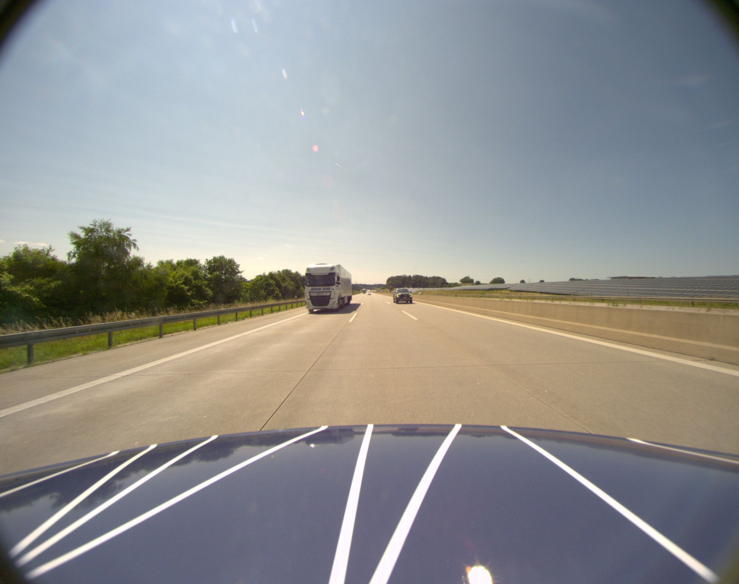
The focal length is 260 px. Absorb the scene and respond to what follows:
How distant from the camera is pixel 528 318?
10980 millimetres

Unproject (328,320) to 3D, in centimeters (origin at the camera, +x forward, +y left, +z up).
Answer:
(1557, 253, -151)

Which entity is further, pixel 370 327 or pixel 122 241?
pixel 122 241

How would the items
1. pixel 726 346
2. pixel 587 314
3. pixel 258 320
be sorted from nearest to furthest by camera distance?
pixel 726 346
pixel 587 314
pixel 258 320

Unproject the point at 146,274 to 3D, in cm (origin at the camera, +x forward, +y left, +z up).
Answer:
(2837, 2455, 220)

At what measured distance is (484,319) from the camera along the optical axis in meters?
13.5

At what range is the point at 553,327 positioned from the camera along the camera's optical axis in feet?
30.9

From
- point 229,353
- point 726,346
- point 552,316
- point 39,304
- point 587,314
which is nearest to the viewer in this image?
point 726,346

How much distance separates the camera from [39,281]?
22274mm

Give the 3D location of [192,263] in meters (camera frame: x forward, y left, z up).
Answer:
(47.66, 32.87, 5.86)

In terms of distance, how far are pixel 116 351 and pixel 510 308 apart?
15422 mm

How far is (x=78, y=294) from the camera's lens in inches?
984

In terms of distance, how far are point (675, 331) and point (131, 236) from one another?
1622 inches

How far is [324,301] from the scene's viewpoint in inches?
799

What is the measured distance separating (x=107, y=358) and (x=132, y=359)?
0.98 metres

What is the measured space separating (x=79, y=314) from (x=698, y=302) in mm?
56261

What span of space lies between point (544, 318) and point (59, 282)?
3767cm

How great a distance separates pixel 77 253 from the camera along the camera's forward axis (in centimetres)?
2511

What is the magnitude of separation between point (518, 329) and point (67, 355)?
1509 cm

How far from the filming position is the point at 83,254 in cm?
2464

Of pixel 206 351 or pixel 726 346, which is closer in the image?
pixel 726 346

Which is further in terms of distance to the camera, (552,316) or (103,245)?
(103,245)

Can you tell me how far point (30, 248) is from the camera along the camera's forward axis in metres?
24.1
